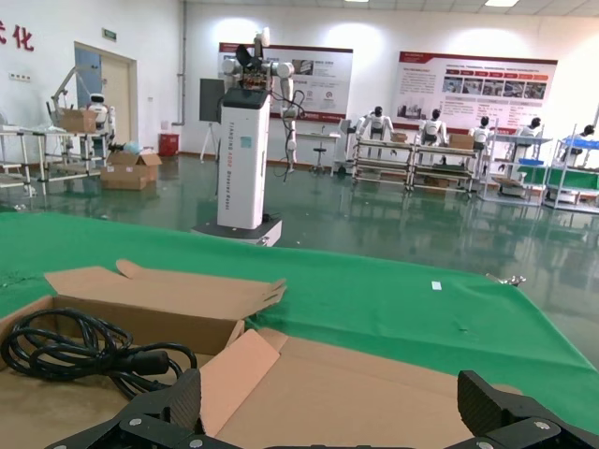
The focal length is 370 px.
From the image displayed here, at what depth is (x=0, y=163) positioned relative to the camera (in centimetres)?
416.7

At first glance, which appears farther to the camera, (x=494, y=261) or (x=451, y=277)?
(x=494, y=261)

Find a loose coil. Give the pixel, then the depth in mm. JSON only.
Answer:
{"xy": [70, 351], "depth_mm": 376}

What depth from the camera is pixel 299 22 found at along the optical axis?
6.336 m

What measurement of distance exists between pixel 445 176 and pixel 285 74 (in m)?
4.023

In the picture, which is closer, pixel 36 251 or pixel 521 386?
pixel 521 386

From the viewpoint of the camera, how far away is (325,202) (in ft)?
15.716

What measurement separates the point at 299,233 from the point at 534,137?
409.9 cm

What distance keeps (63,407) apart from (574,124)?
7.331 metres

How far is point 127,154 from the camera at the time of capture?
16.188 feet

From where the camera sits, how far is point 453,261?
312.9 centimetres

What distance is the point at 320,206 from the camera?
15.022 ft

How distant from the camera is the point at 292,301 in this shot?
0.605m

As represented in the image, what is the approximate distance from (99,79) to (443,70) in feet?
18.124

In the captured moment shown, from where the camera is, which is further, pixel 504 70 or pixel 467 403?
pixel 504 70

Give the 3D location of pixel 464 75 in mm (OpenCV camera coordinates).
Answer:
(2693, -2502, 6003)

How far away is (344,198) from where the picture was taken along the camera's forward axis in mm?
5043

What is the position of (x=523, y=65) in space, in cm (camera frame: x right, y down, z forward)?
(356.0, -259.5, 581.1)
